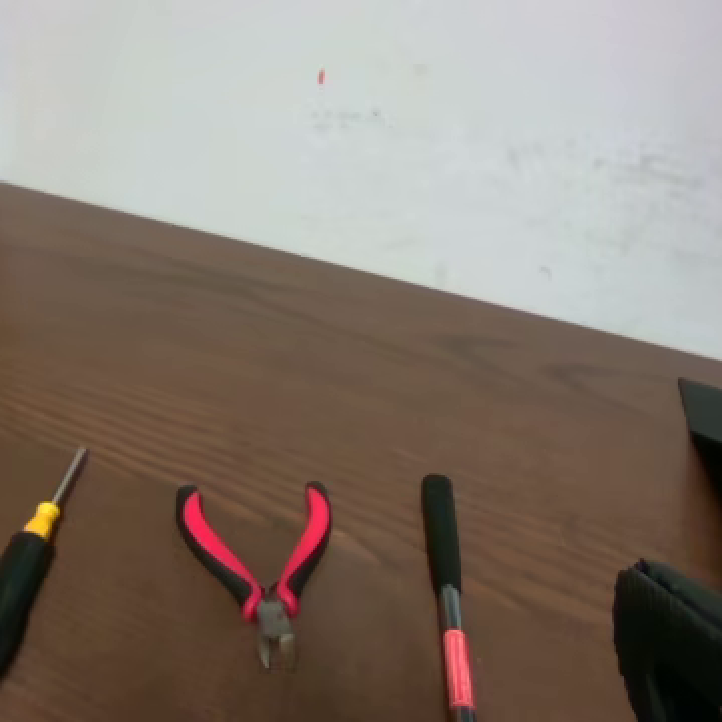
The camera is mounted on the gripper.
Measured from the fingertips, the screwdriver seen at [23, 568] is 229 millimetres away.
The planar move that aligns the end effector with the pliers is 16 millimetres to the left and 147 millimetres down.
Measured along the approach axis, the fingertips are short of the pliers by 137 millimetres.
